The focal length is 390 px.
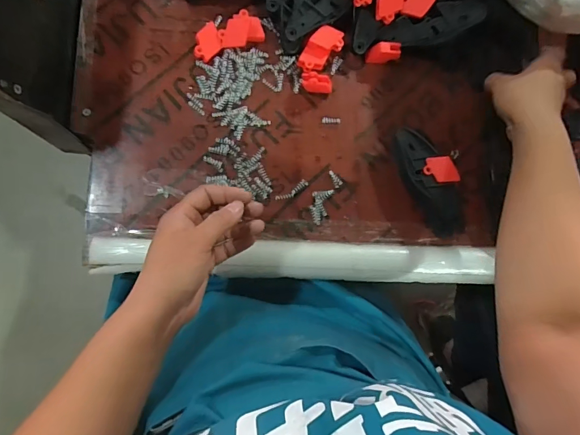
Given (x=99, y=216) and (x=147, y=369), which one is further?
(x=99, y=216)

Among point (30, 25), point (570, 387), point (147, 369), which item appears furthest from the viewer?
point (30, 25)

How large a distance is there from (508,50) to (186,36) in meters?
0.416

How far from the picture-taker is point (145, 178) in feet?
1.458

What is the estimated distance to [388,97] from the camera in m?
0.497

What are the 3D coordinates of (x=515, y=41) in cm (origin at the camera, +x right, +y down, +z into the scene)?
(29.6, -23.0, 50.8)

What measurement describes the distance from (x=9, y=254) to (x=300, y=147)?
1031 millimetres

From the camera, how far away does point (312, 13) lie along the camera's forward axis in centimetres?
45.9

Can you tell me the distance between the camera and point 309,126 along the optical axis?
0.475 metres

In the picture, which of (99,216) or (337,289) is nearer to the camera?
(99,216)

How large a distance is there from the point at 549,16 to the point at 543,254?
0.284m

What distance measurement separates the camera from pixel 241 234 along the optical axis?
374 mm

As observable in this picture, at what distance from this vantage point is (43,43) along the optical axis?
0.403m

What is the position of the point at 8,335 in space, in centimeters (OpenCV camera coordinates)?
(-80.2, 33.6, 110.3)

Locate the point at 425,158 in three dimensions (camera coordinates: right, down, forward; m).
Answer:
(0.157, -0.068, 0.450)

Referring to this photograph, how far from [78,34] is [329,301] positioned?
43.8 cm

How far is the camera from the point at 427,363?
0.456 m

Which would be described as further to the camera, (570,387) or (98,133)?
(98,133)

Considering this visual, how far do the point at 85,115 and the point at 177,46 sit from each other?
13.6 centimetres

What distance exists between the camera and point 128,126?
448 millimetres

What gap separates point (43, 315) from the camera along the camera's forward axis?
1134 millimetres

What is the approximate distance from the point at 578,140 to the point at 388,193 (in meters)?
0.274

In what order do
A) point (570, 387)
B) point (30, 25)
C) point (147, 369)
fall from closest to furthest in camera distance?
point (570, 387)
point (147, 369)
point (30, 25)
